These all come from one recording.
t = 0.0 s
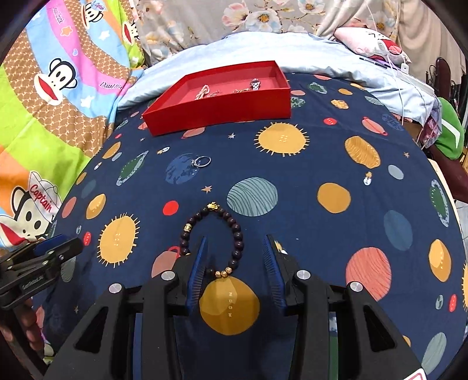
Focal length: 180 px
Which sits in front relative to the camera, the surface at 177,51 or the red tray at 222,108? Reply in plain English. The closer one is the red tray at 222,108.
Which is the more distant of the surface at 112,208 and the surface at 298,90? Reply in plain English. The surface at 298,90, by depth.
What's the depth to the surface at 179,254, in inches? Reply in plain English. About 6 inches from the camera.
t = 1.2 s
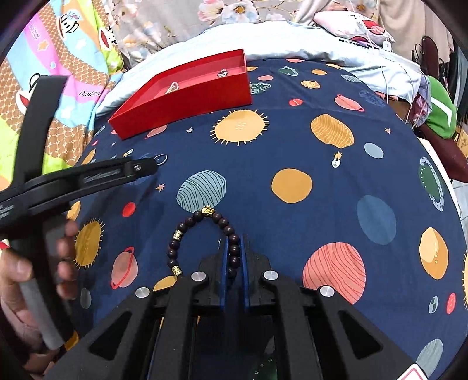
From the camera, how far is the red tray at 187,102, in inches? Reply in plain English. Somewhere near 9 inches.
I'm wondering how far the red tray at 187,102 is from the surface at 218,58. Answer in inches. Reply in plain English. About 9 inches apart.
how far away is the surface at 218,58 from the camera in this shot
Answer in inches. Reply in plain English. Approximately 14 inches.
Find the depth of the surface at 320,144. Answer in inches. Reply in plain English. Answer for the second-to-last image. About 8 inches.
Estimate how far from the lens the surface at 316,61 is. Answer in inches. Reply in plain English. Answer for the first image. Looks like 15 inches.
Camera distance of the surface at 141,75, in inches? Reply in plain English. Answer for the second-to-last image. I'd say 27 inches.
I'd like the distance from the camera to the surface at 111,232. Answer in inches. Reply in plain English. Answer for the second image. Depth: 6 inches.
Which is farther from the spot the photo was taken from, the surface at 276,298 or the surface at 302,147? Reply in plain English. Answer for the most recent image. The surface at 302,147 is further away.
